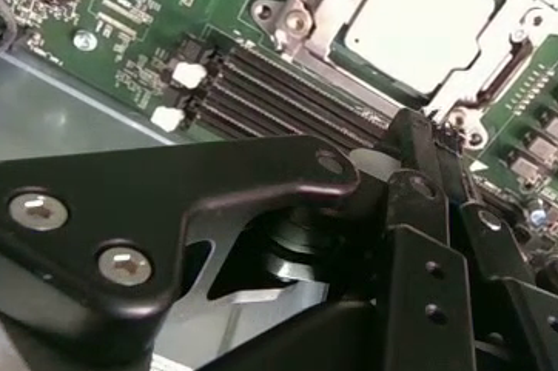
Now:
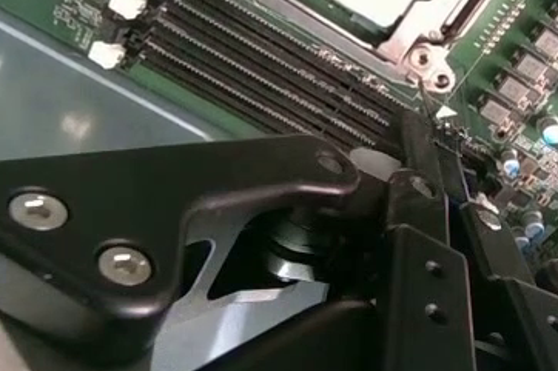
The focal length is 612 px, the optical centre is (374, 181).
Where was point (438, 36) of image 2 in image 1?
[474, 100]
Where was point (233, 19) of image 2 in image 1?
[284, 84]
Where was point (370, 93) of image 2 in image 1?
hidden
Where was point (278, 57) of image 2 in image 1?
[323, 117]
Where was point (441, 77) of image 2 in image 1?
[475, 136]
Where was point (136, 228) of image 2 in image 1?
on the gripper
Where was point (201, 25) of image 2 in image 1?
[253, 89]
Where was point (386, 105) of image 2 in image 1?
hidden
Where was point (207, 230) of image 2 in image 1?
on the gripper
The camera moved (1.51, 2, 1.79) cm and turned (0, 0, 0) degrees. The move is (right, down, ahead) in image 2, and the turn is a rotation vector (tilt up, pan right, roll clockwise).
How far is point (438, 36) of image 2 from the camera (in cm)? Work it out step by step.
Same point in image 1: (474, 100)
Lens distortion: small
With the camera's turn undone = (474, 100) rotated by (0, 0, 0) degrees = (474, 100)
Shift in y = 100 - 36 = 64 px
Pixels from centre = 100 - 181 = -81 px
Depth = (focal length * move down - pixels from centre * move ahead) / shift = (612 * 2 - (-81) * 1.79) / 64 = (1224 - (-144.99)) / 64 = 1368.99 / 64 = 21.4 cm
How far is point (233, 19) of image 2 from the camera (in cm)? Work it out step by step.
Same point in image 1: (284, 84)
Lens distortion: small
With the camera's turn undone = (284, 84) rotated by (0, 0, 0) degrees = (284, 84)
Shift in y = 84 - 19 = 65 px
Pixels from centre = 84 - 181 = -97 px
Depth = (focal length * move down - pixels from centre * move ahead) / shift = (612 * 2 - (-97) * 1.79) / 65 = (1224 - (-173.63)) / 65 = 1397.63 / 65 = 21.5 cm
